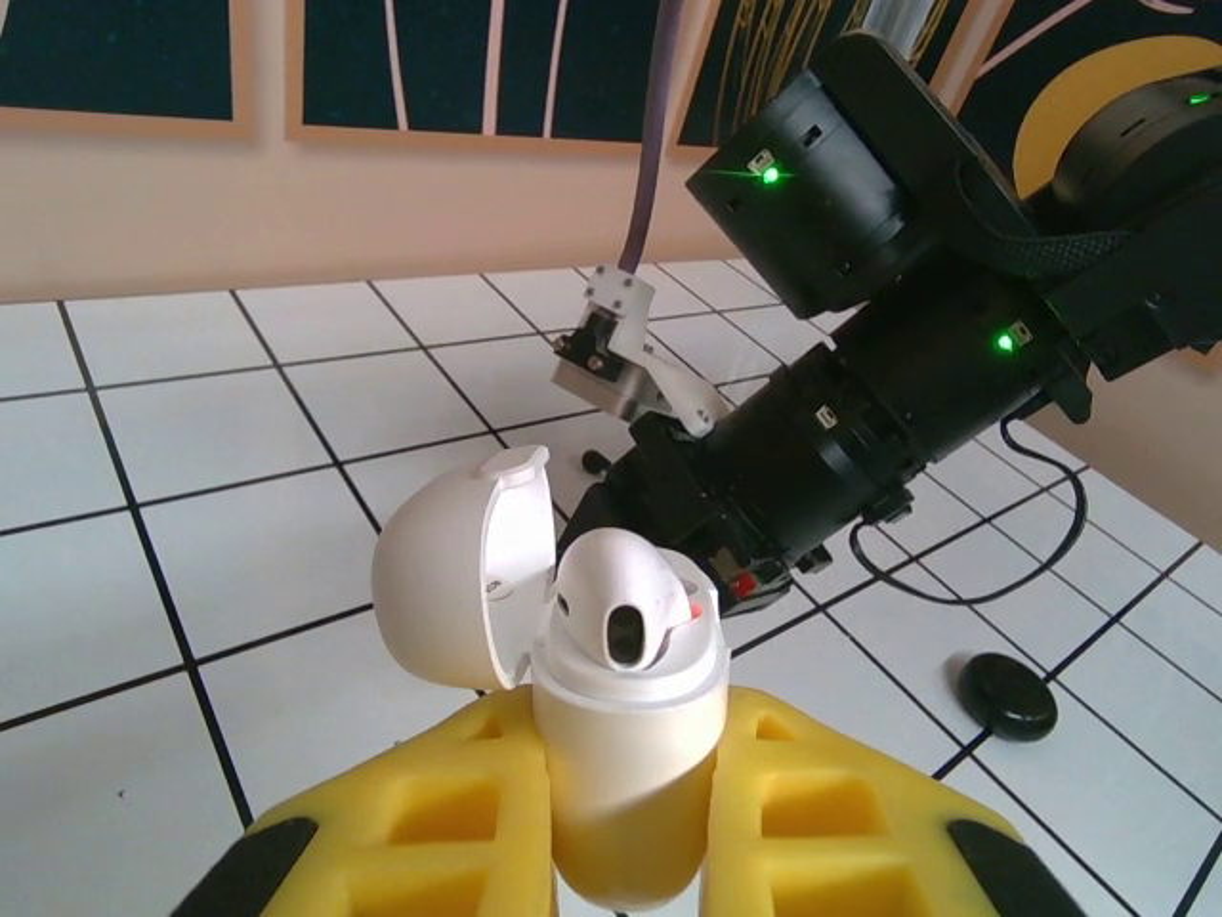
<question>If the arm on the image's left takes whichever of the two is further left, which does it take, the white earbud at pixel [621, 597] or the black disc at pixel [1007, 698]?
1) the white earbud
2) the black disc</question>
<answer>1) the white earbud</answer>
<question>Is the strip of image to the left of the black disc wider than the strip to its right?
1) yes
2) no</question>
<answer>1) yes</answer>
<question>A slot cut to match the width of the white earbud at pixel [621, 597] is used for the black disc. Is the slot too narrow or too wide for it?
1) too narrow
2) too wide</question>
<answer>1) too narrow</answer>
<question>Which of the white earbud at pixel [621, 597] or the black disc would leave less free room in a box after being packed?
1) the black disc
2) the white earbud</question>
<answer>1) the black disc</answer>
